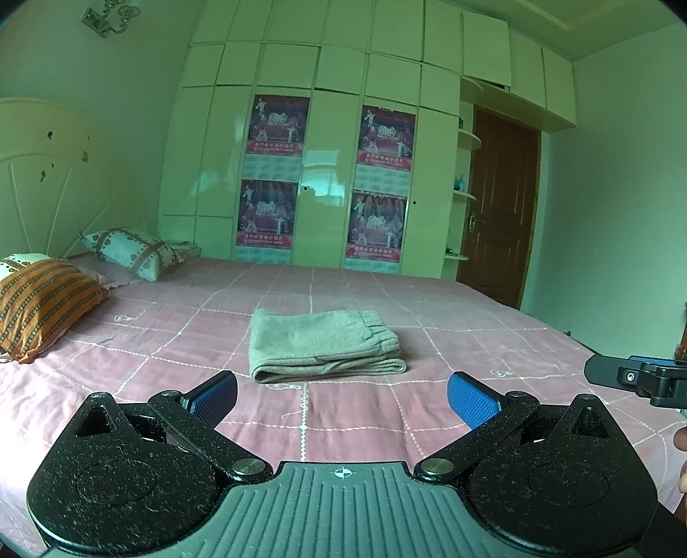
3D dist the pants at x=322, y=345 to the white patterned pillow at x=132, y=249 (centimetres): 89.9
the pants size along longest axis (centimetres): 31.8
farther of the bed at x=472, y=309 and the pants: bed
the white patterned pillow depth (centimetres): 103.0
